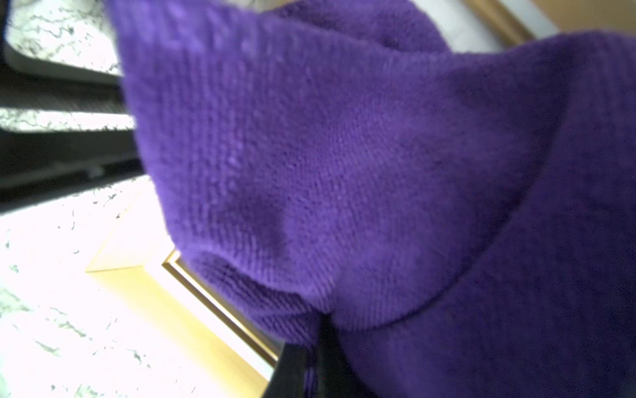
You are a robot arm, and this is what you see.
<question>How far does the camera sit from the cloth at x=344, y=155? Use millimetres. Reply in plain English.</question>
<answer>The cloth at x=344, y=155 appears at a camera distance of 62 millimetres.</answer>
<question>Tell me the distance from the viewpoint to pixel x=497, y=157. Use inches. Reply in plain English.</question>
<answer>From the lens, pixel x=497, y=157 is about 2.4 inches away.</answer>
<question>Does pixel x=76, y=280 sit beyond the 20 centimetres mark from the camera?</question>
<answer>Nope</answer>
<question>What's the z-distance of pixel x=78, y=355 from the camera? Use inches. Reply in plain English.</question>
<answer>The estimated depth of pixel x=78, y=355 from the camera is 4.8 inches.</answer>
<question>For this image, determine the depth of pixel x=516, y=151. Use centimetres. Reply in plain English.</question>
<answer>The estimated depth of pixel x=516, y=151 from the camera is 6.0 centimetres.</answer>
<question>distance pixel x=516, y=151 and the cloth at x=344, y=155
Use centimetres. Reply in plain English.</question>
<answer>The actual distance between pixel x=516, y=151 and the cloth at x=344, y=155 is close to 4.7 centimetres.</answer>
